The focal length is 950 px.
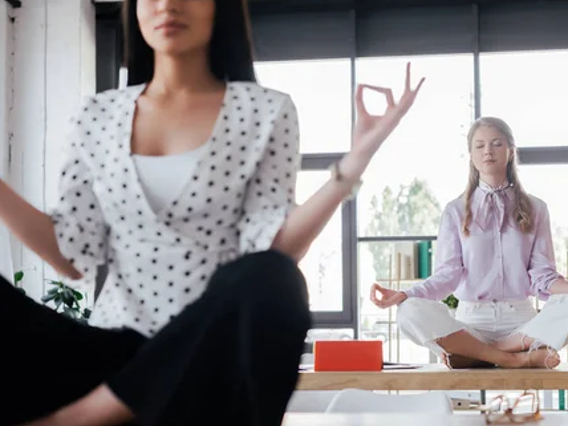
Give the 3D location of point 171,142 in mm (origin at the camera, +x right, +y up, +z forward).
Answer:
(-189, 118, 1613)

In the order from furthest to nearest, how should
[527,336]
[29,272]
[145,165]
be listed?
[29,272] → [527,336] → [145,165]

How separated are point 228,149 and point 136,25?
0.31m

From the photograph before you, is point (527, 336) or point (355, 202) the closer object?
point (527, 336)

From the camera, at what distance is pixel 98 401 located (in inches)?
54.8

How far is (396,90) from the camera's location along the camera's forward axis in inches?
276

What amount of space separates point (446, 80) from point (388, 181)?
88 cm

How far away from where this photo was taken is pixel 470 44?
699 centimetres

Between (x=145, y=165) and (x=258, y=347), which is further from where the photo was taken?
(x=145, y=165)

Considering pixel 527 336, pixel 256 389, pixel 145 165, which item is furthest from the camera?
pixel 527 336

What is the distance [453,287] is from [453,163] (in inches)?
121

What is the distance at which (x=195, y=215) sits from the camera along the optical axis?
1536 millimetres

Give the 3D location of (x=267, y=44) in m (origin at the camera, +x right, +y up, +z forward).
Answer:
(-0.13, 1.28, 7.23)

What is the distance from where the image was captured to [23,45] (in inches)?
272

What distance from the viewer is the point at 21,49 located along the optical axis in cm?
691

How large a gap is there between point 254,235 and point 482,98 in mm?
5673

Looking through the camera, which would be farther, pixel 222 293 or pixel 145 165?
pixel 145 165

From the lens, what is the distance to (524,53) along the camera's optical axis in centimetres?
694

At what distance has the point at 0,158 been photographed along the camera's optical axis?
6720mm

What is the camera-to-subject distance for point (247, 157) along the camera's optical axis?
5.16ft

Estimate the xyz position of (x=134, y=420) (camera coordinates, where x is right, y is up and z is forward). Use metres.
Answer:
(-0.22, -0.31, 1.44)

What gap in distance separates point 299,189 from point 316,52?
105 centimetres

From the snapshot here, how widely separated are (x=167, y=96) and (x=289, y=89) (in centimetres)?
559
